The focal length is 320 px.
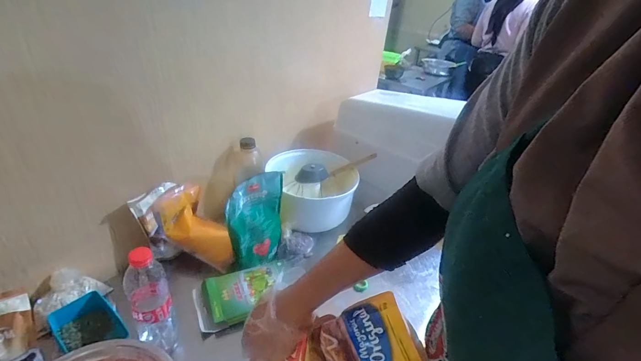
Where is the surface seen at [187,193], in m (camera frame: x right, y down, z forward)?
(-0.331, 0.032, 0.801)

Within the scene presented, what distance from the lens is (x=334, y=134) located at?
1186mm

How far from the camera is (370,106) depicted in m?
1.028

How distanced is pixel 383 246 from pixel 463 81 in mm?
2246

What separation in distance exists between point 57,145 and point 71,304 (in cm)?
29.1

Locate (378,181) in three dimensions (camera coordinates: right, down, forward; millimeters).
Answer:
(190, 4, 1051)

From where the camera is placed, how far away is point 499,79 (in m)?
0.292

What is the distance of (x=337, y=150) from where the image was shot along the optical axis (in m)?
1.189

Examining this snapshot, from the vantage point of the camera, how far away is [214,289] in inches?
27.07

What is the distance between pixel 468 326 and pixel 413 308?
0.574 metres

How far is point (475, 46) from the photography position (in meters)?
2.452

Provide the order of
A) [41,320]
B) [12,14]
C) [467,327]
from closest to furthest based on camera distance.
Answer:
1. [467,327]
2. [12,14]
3. [41,320]

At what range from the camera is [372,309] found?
37.5 centimetres

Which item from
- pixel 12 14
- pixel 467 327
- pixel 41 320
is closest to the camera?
pixel 467 327

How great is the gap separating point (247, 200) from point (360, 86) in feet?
2.588

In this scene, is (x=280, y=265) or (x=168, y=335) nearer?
(x=168, y=335)

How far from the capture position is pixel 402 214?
0.417 metres

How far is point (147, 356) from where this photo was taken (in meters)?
0.495

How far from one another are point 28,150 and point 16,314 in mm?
262

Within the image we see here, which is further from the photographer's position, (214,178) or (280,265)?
(214,178)

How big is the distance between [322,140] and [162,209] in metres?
0.602

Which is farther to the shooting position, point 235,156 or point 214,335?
point 235,156

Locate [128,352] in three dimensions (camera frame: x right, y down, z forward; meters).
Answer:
(-0.293, 0.263, 0.492)
